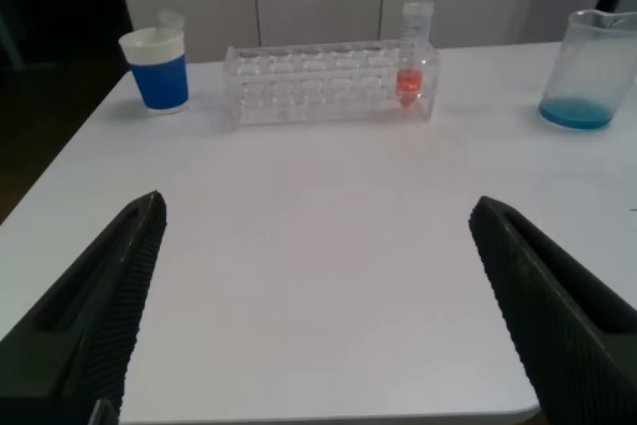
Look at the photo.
A gripper closing on the blue-banded paper cup needs an opening of about 6 cm.
The overall length of the blue-banded paper cup works out to 11 cm.
